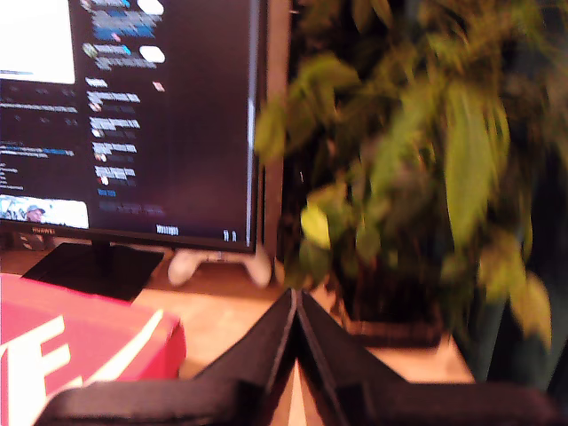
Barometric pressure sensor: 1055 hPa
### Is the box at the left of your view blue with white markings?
No, it's red with white markings.

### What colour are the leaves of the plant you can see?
The plant's leaves are green, with some looking yellowish.

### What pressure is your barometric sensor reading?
1055 hPa.

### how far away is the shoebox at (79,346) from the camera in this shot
about 35.8 cm

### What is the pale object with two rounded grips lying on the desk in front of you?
It looks like a white game controller.

